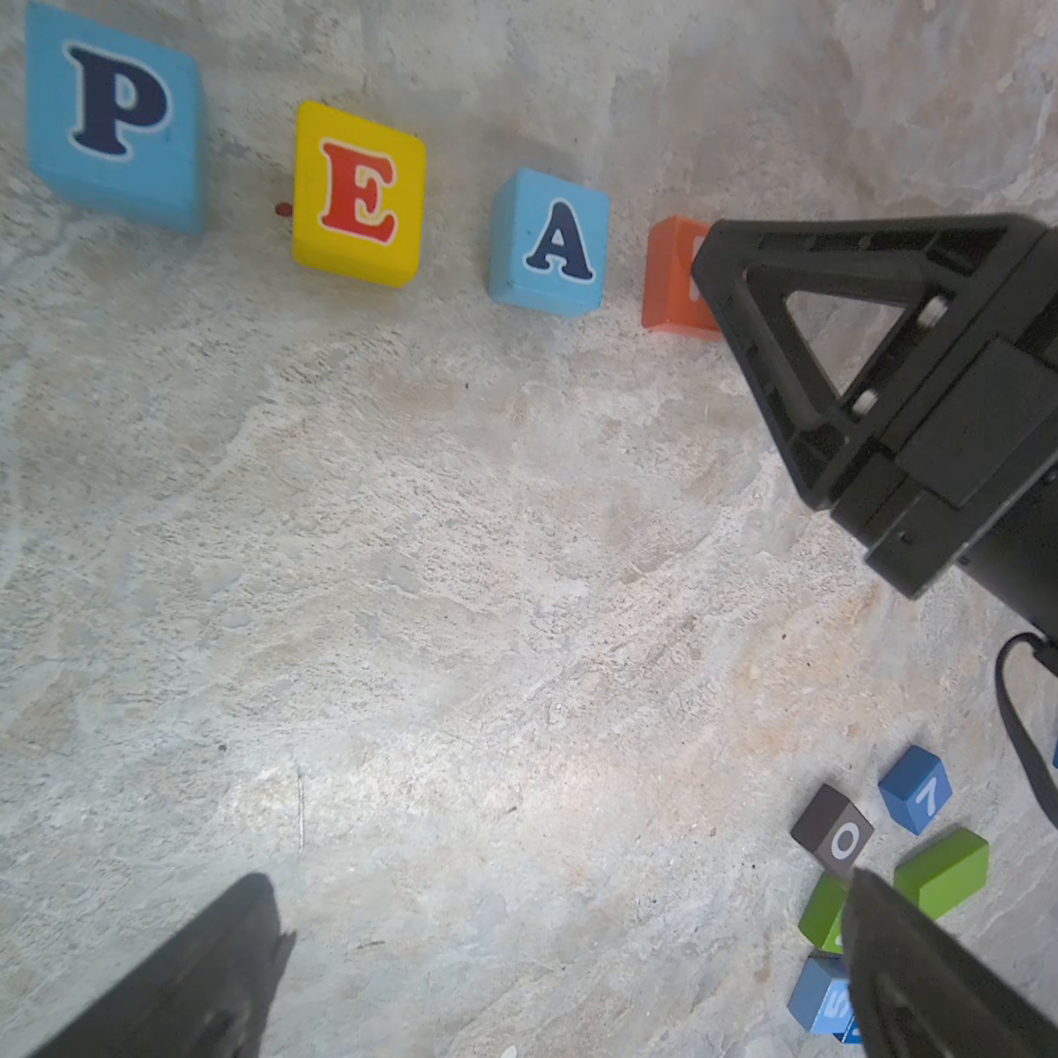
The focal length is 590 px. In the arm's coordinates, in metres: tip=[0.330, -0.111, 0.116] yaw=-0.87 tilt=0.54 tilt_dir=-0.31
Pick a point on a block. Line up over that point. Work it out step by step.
Block: pixel (551, 244)
Where the gripper would land: (417, 668)
Gap right in the image ≈ 0.037 m
Gap up in the image ≈ 0.115 m
Image right, in the arm's axes = (cos(yaw), sin(yaw)) = (cos(-0.87), sin(-0.87)) = (0.645, -0.764)
Image up, in the arm's axes = (-sin(yaw), cos(yaw)) = (0.764, 0.645)
Move = gap right × image right + gap up × image up = 0.037 × (0.645, -0.764) + 0.115 × (0.764, 0.645) = (0.112, 0.046) m
New position = tip + move = (0.330, -0.111) + (0.112, 0.046) = (0.442, -0.065) m
Distance to move = √(0.112² + 0.046²) = 0.121 m
Lined up before the move (within 0.02 m)? 0.121 ≥ 0.02, so no
